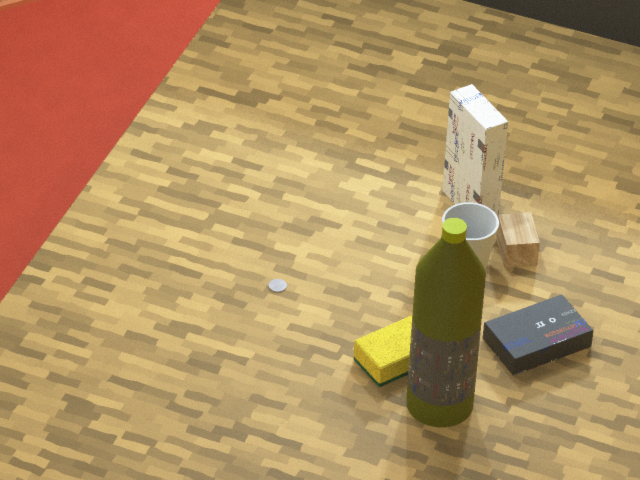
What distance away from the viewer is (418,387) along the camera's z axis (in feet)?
11.27

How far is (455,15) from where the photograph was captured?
4118 mm

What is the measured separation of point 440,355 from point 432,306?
0.08 m

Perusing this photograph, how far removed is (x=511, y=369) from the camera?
3.54m

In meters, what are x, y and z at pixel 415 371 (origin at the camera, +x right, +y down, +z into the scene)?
(0.122, 0.168, 3.424)

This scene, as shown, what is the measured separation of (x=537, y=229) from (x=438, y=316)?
463 mm

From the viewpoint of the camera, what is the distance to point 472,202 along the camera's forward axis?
12.269 feet

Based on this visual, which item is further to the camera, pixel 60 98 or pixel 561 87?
pixel 60 98

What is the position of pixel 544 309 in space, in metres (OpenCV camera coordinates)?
(0.301, 0.093, 3.590)

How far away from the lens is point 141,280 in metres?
3.65

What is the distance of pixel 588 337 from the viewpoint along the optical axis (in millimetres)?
3567

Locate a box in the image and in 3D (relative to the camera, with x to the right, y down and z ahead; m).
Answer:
(474, 150), at (0.213, -0.123, 3.683)

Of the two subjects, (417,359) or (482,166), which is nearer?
(417,359)

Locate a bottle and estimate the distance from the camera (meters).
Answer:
(445, 330), 3.348 meters

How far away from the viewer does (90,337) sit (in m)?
3.57

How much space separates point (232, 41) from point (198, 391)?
745mm

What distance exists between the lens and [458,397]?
135.23 inches

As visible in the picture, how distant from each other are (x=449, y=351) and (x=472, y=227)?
1.160 feet

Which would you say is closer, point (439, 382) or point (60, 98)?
point (439, 382)
